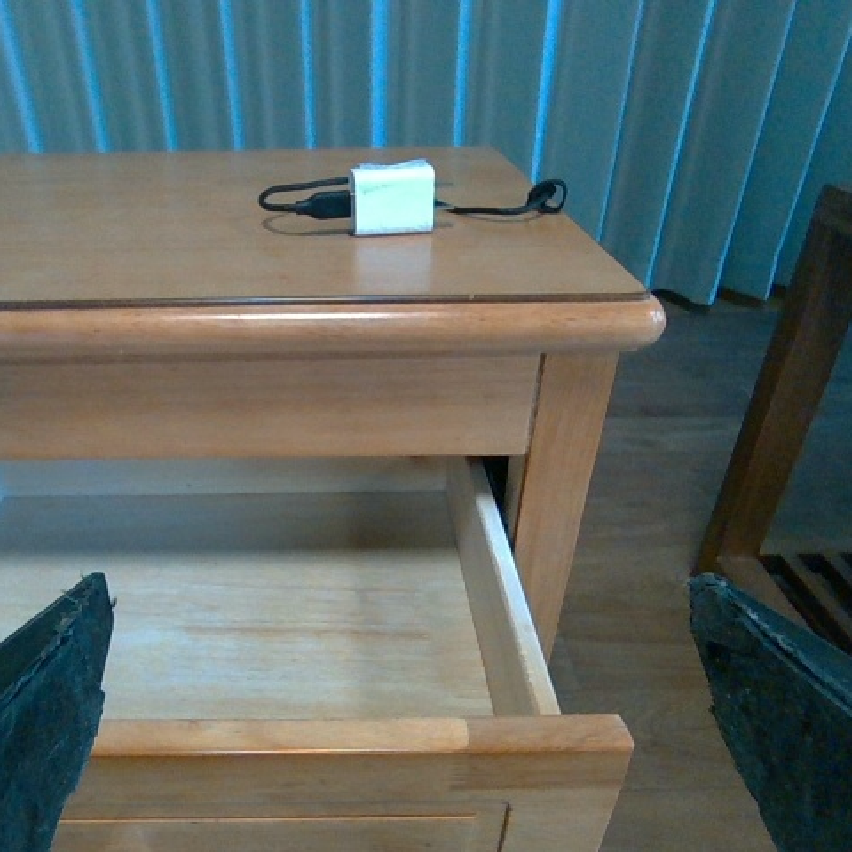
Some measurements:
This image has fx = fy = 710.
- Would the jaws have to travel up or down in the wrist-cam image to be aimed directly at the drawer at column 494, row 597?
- down
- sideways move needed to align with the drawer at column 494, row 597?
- 7.4 centimetres to the right
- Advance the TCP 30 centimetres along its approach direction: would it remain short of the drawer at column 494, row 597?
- no
